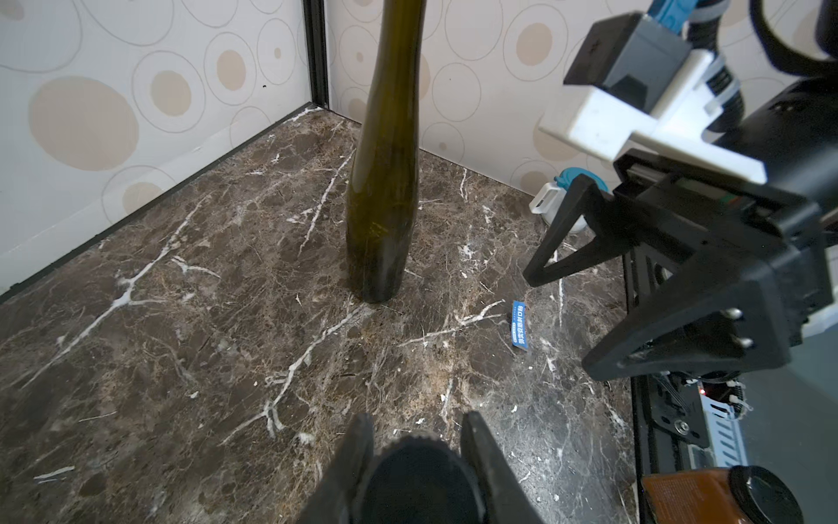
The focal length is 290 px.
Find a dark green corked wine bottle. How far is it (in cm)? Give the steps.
Pixel: (382, 191)
Endpoints: (357, 149), (417, 152)
Size in pixels = sqrt((417 - 357)^2 + (152 - 149)^2) = 60 px
True size: about 5.2 cm
Distance from the camera = focal length * true size / size in pixels = 290 * 5.2 / 60 = 25.1 cm
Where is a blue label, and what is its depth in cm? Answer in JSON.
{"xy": [519, 326], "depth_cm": 40.7}
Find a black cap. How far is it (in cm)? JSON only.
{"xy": [749, 481], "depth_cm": 23.6}
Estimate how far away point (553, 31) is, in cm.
48.0
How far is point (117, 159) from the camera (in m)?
0.402
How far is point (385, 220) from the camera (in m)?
0.287
